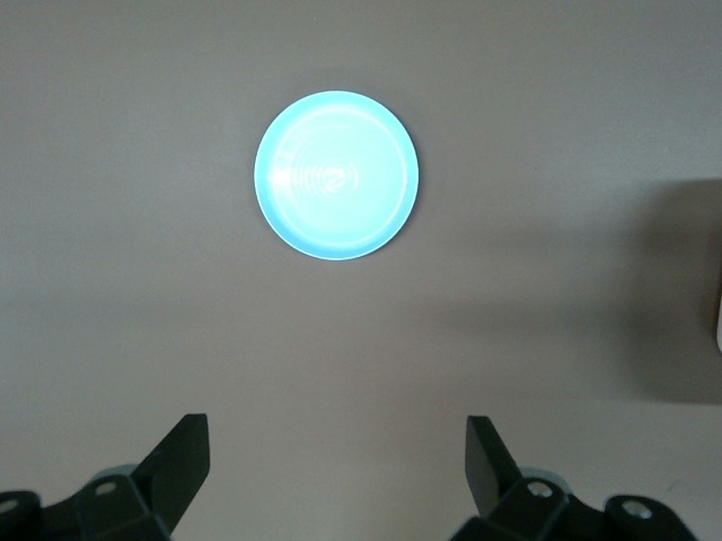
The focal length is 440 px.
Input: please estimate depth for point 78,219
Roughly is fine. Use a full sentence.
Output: From the viewpoint of this photo, point 78,219 is 21 in away.
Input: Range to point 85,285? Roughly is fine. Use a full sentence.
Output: From the viewpoint of this photo, point 85,285 is 22 in away.
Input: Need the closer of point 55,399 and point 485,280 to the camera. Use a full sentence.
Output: For point 55,399 versus point 485,280, closer to the camera is point 485,280.
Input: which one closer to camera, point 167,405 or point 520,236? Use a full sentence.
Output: In this photo, of point 167,405 and point 520,236, the one closer to the camera is point 520,236.
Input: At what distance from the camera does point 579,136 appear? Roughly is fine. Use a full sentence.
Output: The distance between the lens and point 579,136 is 19 in.
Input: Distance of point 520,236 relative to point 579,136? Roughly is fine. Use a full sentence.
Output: The distance from point 579,136 to point 520,236 is 5 in.
